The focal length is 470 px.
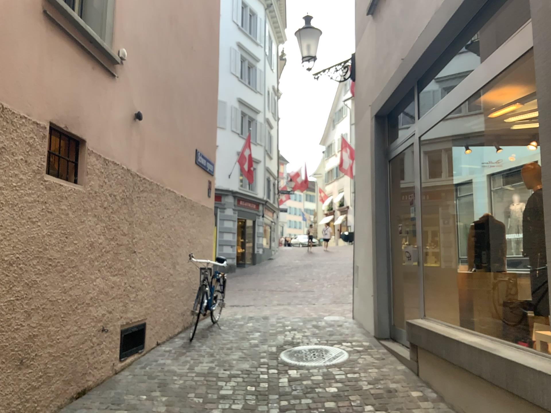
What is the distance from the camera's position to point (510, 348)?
109 inches

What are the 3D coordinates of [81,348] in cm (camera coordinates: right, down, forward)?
(-145, 109, 357)

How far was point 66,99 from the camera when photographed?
338 centimetres

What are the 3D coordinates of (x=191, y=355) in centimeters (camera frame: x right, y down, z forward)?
(-80, 150, 472)

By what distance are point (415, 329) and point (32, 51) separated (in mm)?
3566

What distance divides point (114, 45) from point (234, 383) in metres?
3.13

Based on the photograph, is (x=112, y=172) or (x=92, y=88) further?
(x=112, y=172)

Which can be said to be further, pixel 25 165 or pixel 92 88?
pixel 92 88

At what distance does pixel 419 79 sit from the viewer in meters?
4.30

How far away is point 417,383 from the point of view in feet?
12.4

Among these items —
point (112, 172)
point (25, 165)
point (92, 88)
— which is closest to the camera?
point (25, 165)

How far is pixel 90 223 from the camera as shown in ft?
12.1

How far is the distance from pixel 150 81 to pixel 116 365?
9.33 ft

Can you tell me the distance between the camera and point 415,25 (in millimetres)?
4207

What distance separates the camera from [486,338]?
10.1 feet

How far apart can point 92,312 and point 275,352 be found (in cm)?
198

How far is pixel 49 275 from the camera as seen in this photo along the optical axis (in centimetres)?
316

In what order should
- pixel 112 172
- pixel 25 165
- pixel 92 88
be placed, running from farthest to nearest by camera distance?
1. pixel 112 172
2. pixel 92 88
3. pixel 25 165

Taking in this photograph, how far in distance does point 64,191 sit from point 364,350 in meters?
3.31

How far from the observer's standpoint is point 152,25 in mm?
4887

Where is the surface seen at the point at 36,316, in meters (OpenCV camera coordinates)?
(-1.52, 0.71, 3.02)

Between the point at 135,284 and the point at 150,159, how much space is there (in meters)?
1.32
